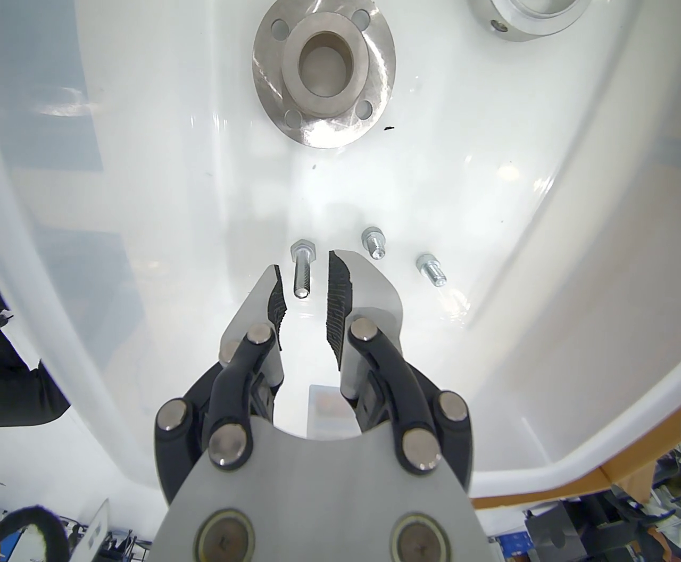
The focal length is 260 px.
Estimate the real-world distance between the long hex bolt at (302, 259) and the steel flange at (324, 71). No need to be exact. -> 0.08 m
Need the farther of the long hex bolt at (302, 259) and the steel flange at (324, 71) from the camera. -> The long hex bolt
Which of the spot at pixel (294, 349) and the spot at pixel (254, 126) is the camera farther from? -> The spot at pixel (294, 349)
how far the spot at pixel (583, 117) from the spot at pixel (226, 180)
No need to be exact. -> 0.18 m
